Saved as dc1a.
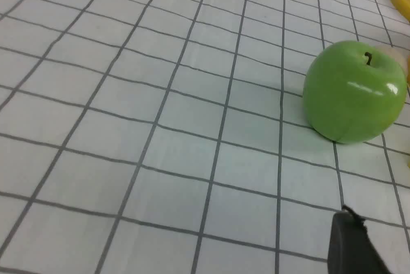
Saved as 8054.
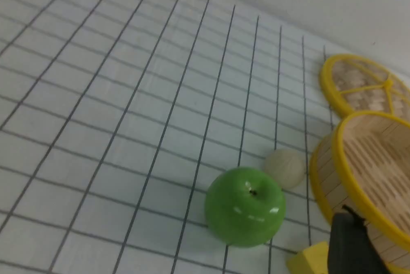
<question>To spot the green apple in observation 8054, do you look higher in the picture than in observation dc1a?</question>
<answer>no</answer>
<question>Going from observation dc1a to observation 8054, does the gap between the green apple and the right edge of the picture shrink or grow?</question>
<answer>grow</answer>
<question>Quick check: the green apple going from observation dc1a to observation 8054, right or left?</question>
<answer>left</answer>
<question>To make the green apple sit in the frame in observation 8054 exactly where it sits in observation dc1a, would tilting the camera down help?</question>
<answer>yes</answer>
